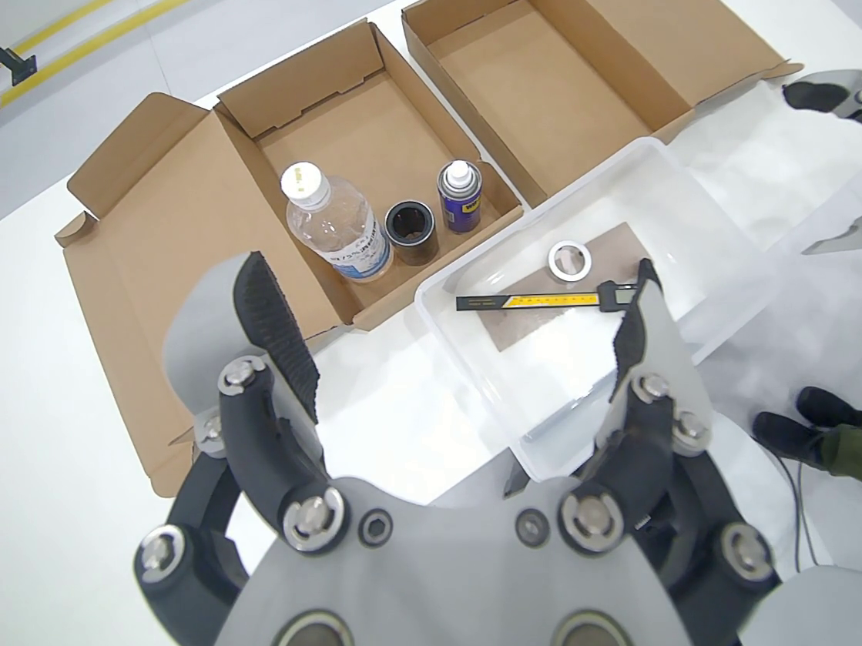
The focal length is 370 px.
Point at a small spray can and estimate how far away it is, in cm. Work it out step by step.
Location: (460, 181)
Edges: (440, 196), (481, 196)
Apparent size = 481 - 440 = 41 px
Real size: about 4.0 cm
Depth = focal length * real size / apparent size = 370 * 4.0 / 41 = 36.1 cm
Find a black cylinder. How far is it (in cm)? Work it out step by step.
Location: (409, 223)
Edges: (389, 238), (435, 229)
Apparent size = sqrt((435 - 389)^2 + (238 - 229)^2) = 47 px
Real size: about 4.6 cm
Depth = focal length * real size / apparent size = 370 * 4.6 / 47 = 36.2 cm
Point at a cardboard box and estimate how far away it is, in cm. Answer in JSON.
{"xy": [179, 192], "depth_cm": 40.7}
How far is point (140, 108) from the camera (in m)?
0.38
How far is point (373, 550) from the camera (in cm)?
5.6
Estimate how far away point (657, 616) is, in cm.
4.9
